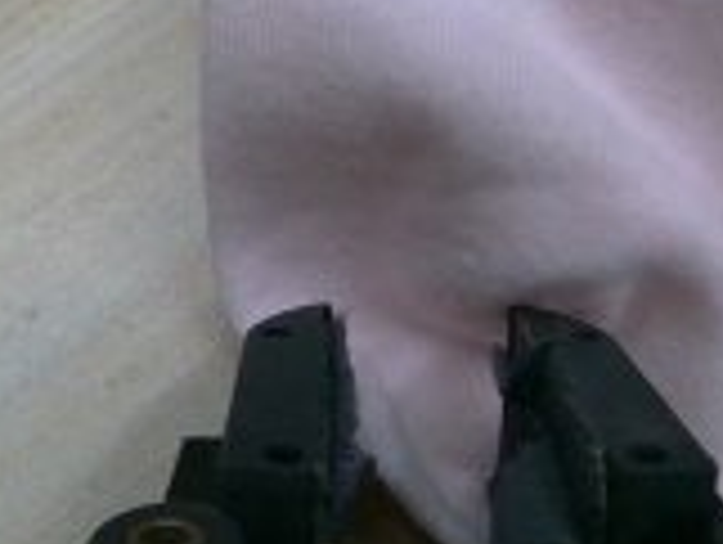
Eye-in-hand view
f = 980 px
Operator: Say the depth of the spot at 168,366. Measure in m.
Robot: approximately 0.116 m
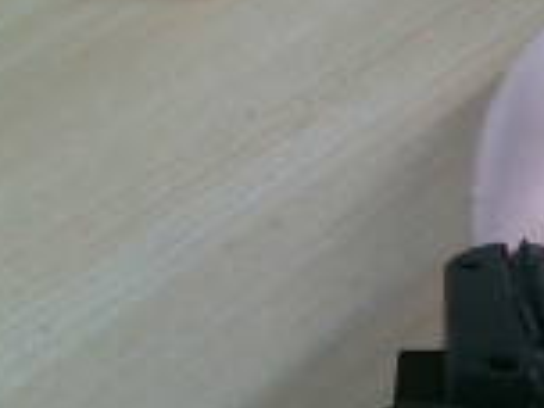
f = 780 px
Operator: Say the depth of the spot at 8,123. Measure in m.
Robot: approximately 0.166 m
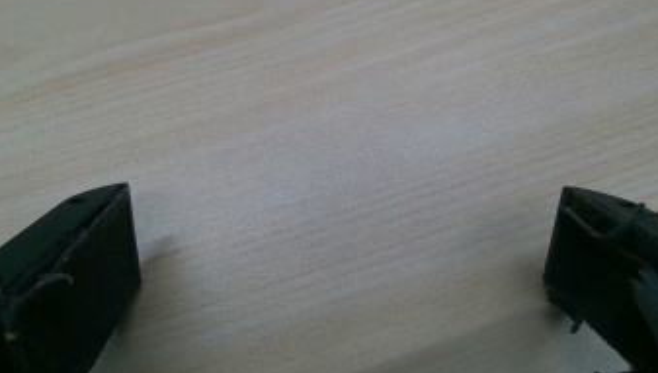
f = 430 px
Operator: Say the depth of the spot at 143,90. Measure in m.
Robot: approximately 0.118 m
